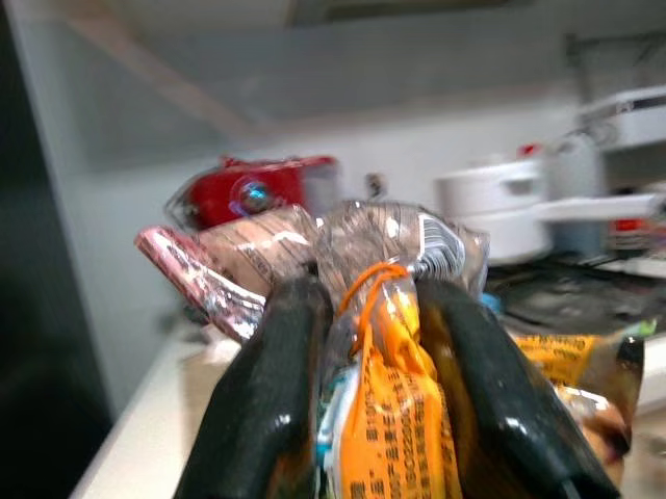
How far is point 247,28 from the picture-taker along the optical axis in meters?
0.85

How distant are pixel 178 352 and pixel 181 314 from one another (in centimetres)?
24.7

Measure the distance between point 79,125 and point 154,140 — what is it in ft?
0.47

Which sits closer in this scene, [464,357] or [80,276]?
[464,357]

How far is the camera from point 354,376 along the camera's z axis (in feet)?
0.26

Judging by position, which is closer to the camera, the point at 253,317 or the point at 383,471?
the point at 383,471

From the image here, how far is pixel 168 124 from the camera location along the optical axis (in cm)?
84.8

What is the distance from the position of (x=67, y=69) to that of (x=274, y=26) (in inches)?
16.24

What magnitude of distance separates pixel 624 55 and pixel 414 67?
1.884ft

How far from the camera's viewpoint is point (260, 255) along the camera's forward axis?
11.7cm

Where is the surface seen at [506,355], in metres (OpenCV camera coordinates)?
(0.027, 0.017, 0.069)

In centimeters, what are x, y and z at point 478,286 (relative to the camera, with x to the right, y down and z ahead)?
(3.8, 1.0, 11.6)

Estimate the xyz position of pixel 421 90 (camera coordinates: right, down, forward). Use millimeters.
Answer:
(184, -351, 932)

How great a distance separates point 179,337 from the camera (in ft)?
2.35

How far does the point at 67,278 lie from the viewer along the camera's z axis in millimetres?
773

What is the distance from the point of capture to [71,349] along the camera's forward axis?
2.436 feet

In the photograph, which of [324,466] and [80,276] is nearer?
[324,466]

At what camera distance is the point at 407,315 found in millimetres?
88

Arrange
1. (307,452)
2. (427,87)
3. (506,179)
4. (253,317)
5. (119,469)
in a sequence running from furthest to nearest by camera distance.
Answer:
(427,87)
(506,179)
(119,469)
(253,317)
(307,452)

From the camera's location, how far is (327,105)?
0.89 meters

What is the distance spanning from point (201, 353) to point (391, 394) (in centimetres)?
57.2

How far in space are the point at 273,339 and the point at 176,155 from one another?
2.850 ft

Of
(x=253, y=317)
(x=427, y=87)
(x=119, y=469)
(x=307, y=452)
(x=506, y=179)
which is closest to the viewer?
(x=307, y=452)
